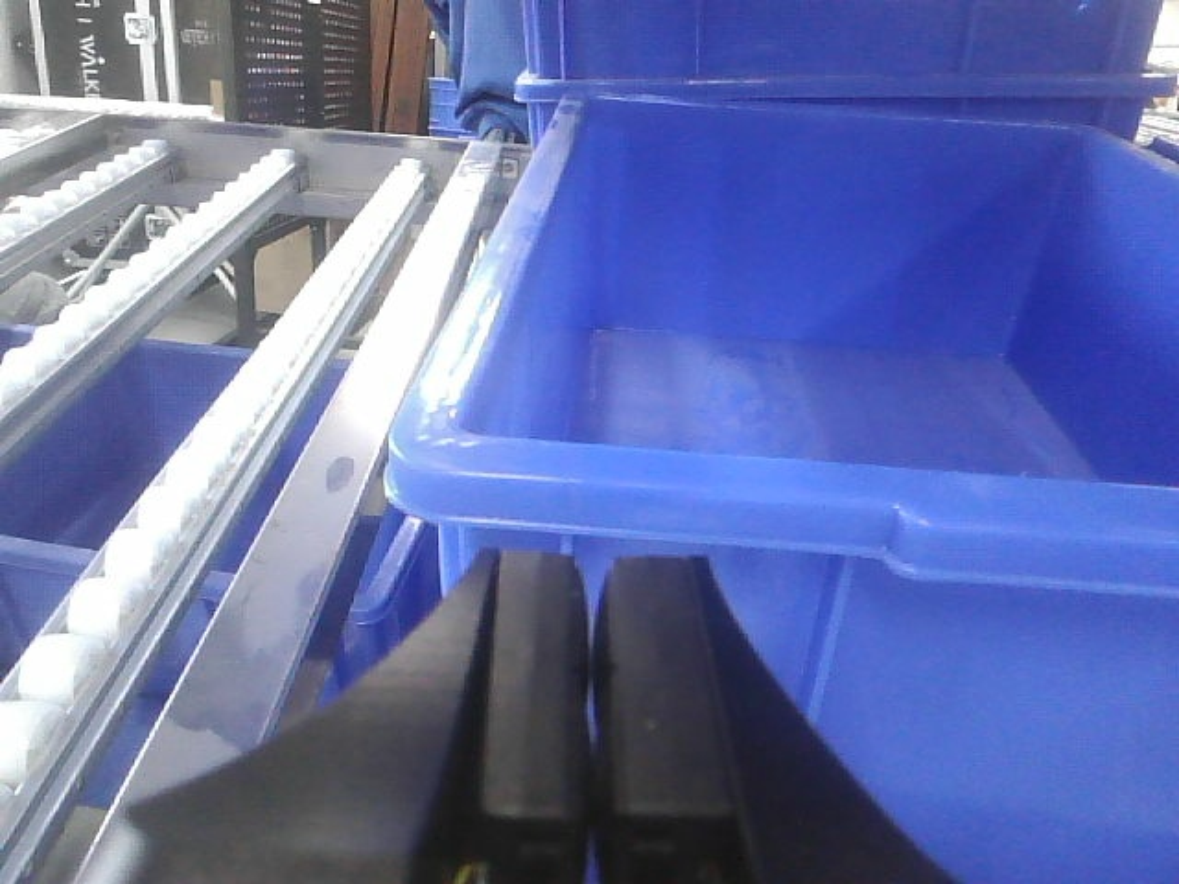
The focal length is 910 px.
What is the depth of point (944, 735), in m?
0.24
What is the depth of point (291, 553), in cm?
39.9
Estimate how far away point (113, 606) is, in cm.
40.6
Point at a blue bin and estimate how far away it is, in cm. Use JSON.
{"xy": [997, 59], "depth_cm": 64.6}
